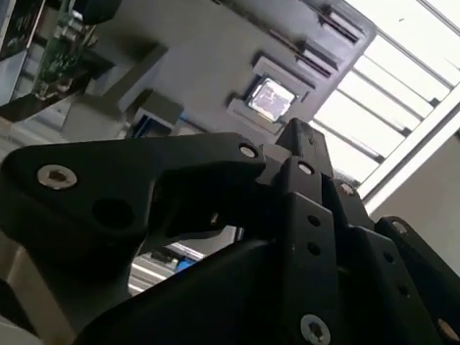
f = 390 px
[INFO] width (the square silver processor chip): 0.035 m
